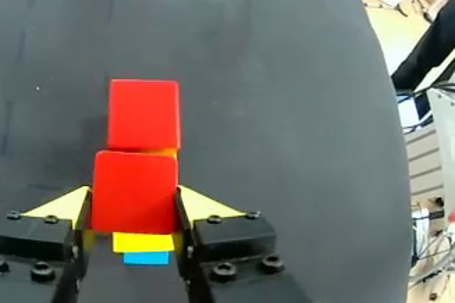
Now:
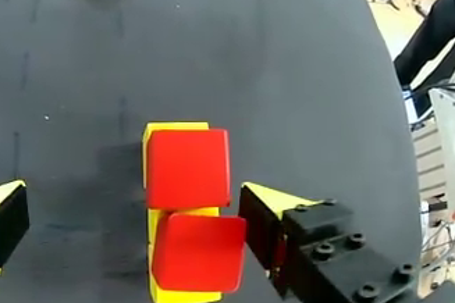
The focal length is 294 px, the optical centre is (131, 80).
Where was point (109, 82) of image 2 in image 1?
[96, 62]
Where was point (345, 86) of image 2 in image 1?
[332, 77]
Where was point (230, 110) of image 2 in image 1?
[212, 96]
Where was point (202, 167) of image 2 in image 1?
[150, 114]
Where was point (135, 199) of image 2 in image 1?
hidden
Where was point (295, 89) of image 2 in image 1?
[279, 76]
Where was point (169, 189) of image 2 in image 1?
[118, 131]
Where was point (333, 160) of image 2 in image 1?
[316, 148]
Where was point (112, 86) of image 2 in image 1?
[98, 65]
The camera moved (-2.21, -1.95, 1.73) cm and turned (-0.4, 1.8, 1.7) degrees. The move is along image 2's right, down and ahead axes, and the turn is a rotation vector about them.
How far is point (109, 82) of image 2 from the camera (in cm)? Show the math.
Same point in image 1: (96, 62)
Lens distortion: small
With the camera's turn undone = (96, 62) rotated by (0.4, -1.8, -1.7) degrees = (86, 61)
Shift in x = 86 − 109 = -23 px
Pixels from centre = 86 − 131 = -45 px
Depth = (focal length × move right − pixels from centre × move ahead) / shift = (294 × (-2.21) − (-45) × 1.73) / (-23) = (-649.74 − (-77.85)) / (-23) = -571.89 / (-23) = 24.9 cm
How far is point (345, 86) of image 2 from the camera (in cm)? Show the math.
Same point in image 1: (332, 77)
Lens distortion: too large to triangulate
Depth by eye ≈ 27.1 cm
